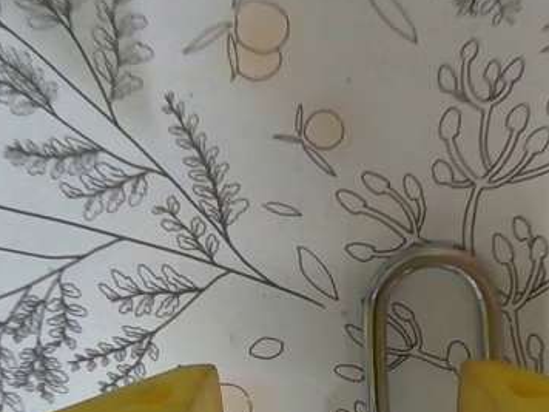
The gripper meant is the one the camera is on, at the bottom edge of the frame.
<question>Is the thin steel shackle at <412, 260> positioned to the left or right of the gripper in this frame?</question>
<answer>Right</answer>
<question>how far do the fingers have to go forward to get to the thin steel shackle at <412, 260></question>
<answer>2.0 cm</answer>
